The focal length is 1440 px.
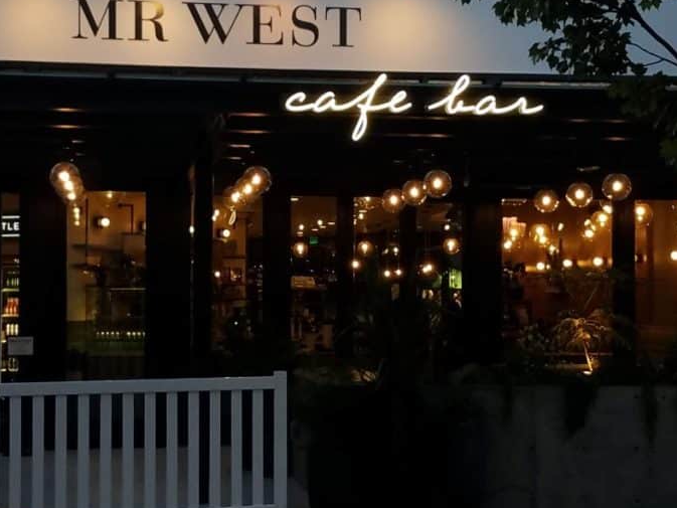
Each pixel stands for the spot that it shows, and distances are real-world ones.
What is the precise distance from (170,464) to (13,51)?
4.96 meters

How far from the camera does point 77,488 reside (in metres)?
9.62

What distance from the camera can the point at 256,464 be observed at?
965 cm

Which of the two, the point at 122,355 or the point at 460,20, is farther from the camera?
the point at 122,355

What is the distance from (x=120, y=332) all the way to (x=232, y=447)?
6.61m

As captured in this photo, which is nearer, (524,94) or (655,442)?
(655,442)

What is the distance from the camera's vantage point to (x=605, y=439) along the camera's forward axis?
33.6 feet

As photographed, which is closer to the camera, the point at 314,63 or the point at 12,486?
the point at 12,486

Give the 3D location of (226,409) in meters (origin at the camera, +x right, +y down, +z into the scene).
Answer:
(-1.02, 1.43, 13.30)

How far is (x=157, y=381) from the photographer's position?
950 centimetres

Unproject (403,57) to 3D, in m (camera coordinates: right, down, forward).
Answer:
(0.61, -1.84, 13.48)

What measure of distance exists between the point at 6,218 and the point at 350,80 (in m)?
4.83

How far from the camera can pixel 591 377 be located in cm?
1042

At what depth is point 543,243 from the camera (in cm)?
1791

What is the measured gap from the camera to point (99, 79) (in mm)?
13061

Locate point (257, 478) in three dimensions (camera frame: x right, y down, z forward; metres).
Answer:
(-0.55, 1.51, 9.78)

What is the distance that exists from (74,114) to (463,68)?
3.61m

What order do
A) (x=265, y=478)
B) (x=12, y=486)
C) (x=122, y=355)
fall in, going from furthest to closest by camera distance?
(x=122, y=355) > (x=265, y=478) > (x=12, y=486)

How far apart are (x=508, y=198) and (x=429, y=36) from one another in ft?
15.1

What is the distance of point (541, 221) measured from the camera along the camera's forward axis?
58.8ft

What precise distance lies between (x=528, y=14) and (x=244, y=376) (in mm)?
4763

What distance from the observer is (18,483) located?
30.8ft

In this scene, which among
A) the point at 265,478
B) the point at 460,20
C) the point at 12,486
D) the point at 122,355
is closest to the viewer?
the point at 12,486
